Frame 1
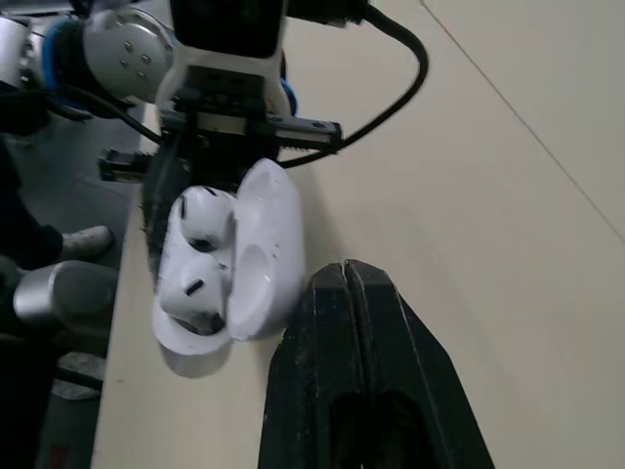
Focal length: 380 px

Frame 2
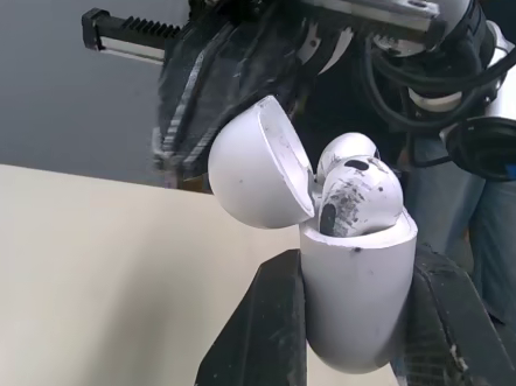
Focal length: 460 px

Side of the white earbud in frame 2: right.
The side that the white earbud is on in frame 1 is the left.
